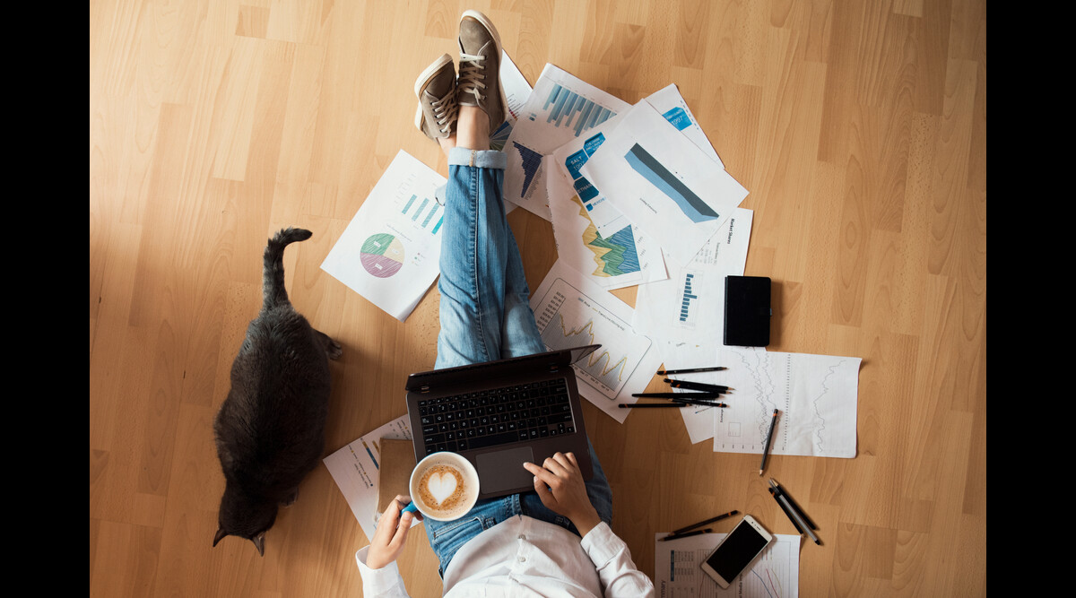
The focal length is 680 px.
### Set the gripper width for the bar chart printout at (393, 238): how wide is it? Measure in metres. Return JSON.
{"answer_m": 0.20}

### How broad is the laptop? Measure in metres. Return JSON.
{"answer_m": 0.31}

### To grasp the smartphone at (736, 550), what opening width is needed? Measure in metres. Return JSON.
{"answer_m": 0.07}

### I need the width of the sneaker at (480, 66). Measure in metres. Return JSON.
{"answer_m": 0.08}

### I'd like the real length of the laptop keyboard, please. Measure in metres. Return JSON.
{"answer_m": 0.27}

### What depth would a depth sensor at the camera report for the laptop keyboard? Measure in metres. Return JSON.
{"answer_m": 1.22}

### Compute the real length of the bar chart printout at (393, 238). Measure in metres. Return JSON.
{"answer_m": 0.31}

